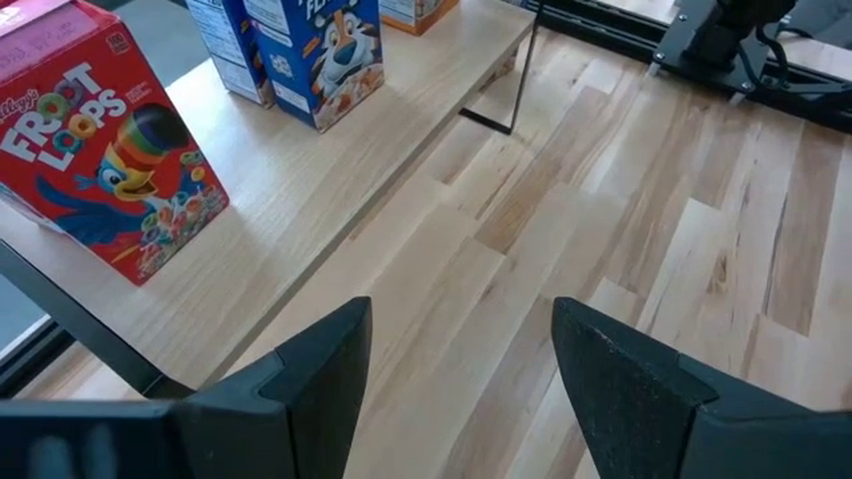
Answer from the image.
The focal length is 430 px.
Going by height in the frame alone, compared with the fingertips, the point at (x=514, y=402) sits lower.
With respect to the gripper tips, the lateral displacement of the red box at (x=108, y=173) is 15.6 centimetres to the left.
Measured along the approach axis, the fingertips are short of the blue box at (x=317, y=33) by 18.2 centimetres.
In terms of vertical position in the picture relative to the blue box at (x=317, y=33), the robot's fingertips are further down.
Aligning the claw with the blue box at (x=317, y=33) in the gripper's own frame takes 7.6 centimetres to the left and 8.5 centimetres up.
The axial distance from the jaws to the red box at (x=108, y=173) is 9.6 centimetres.
